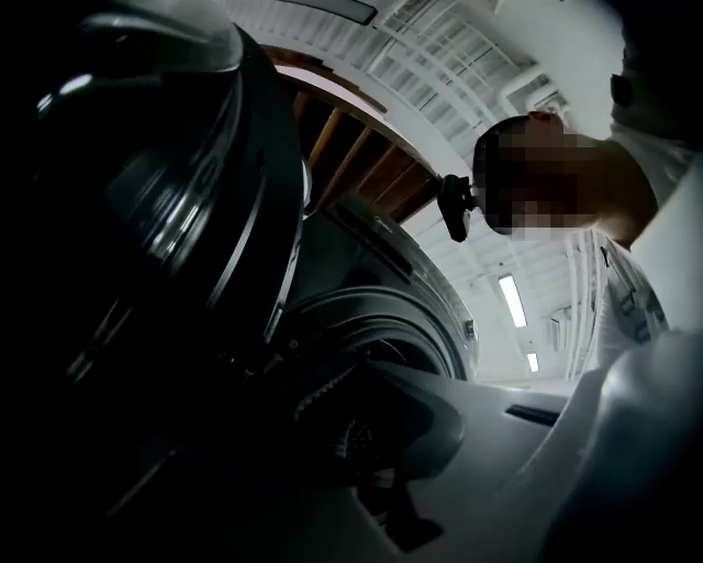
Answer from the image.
The estimated depth of the surface at [414, 247] from the camera is 36 centimetres.
The scene depth at the surface at [475, 287] is 225 centimetres.
Between the surface at [456, 326] and the surface at [401, 291], the distance is 21 centimetres.
The surface at [406, 203] and the surface at [401, 291] differ in depth, and the closer of them is the surface at [401, 291].
Judging by eye, the surface at [390, 238] is 32 centimetres from the camera.
Of the surface at [456, 326] and the surface at [358, 326], the one in front from the camera's view is the surface at [358, 326].
A string stretched from the surface at [358, 326] to the surface at [414, 247] would measure 23 centimetres.
